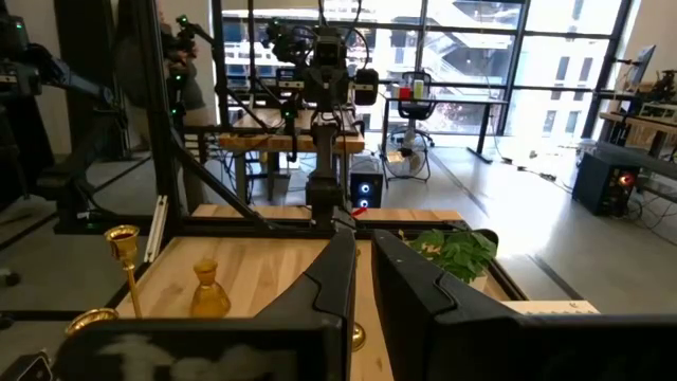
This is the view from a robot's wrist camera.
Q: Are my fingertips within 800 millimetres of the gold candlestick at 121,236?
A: Yes.
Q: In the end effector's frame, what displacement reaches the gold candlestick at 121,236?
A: Left: 236 millimetres; down: 117 millimetres; forward: 219 millimetres.
